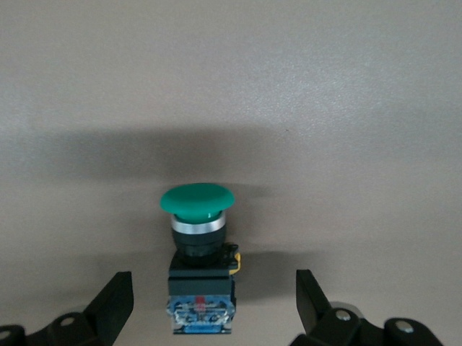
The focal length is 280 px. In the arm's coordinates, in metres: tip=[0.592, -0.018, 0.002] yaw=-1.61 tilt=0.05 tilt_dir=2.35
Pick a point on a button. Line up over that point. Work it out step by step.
Button: at (198, 252)
Where the gripper would land: (214, 275)
Gap right in the picture ≈ -0.005 m
Gap up in the picture ≈ 0.025 m
Picture right, in the arm's axes = (cos(yaw), sin(yaw)) = (cos(-1.61), sin(-1.61)) = (-0.039, -0.999)
Picture up, in the arm's axes = (-sin(yaw), cos(yaw)) = (0.999, -0.039)
Move = gap right * picture right + gap up * picture up = -0.005 * (-0.039, -0.999) + 0.025 * (0.999, -0.039) = (0.025, 0.004) m
New position = tip + move = (0.592, -0.018) + (0.025, 0.004) = (0.617, -0.014) m
Length of the move = sqrt(0.025^2 + 0.004^2) = 0.025 m
Lined up to begin with (within 0.02 m)? 0.025 >= 0.02, so no
